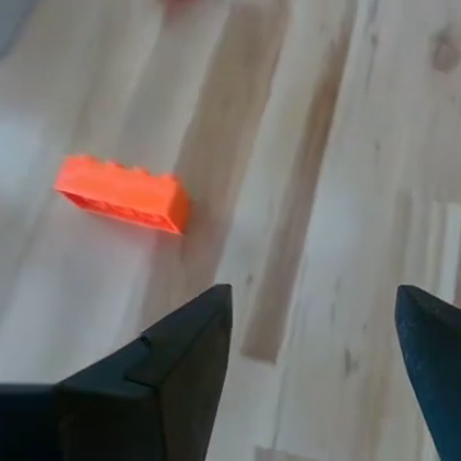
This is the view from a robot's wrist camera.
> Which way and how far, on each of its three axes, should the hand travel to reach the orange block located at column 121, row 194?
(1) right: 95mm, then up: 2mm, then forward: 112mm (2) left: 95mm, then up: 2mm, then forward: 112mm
(2) left: 95mm, then up: 2mm, then forward: 112mm
